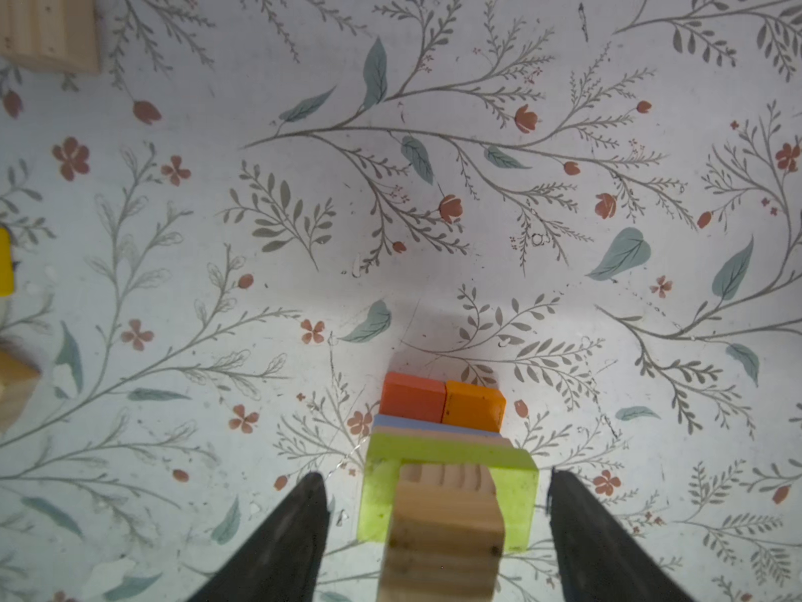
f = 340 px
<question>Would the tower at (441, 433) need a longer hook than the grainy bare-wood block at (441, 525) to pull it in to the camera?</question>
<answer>Yes</answer>
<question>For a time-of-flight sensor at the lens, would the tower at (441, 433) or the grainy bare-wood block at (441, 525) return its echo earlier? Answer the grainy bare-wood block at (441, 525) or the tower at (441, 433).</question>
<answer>The grainy bare-wood block</answer>
